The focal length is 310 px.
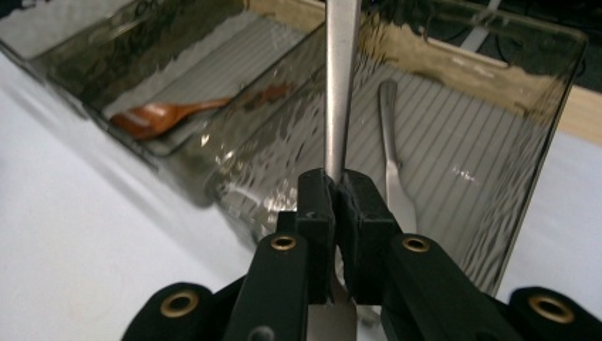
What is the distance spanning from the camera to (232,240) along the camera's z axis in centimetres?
23.8

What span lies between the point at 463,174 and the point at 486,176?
0.018 meters

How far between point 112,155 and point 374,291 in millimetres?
298

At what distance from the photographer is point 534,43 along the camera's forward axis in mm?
248

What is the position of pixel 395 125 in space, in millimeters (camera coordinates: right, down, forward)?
(89, -42, 290)

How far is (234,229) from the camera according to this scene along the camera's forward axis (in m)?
0.242

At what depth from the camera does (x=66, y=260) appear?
0.788 feet

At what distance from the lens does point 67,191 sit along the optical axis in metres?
0.276

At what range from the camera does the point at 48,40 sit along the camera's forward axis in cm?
38.3

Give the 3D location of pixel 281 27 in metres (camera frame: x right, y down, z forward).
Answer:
(-0.024, -0.179, 0.386)

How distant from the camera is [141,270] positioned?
231 millimetres

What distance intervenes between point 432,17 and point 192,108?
9.60 inches

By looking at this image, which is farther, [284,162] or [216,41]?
[216,41]

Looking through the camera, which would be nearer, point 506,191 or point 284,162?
point 506,191

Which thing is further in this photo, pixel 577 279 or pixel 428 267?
pixel 577 279

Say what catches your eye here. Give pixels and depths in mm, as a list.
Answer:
- metal fork [342, 85]: 82 mm
- wooden spoon [166, 118]: 293 mm

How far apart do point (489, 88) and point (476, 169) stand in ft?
0.297

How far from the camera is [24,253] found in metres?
0.247
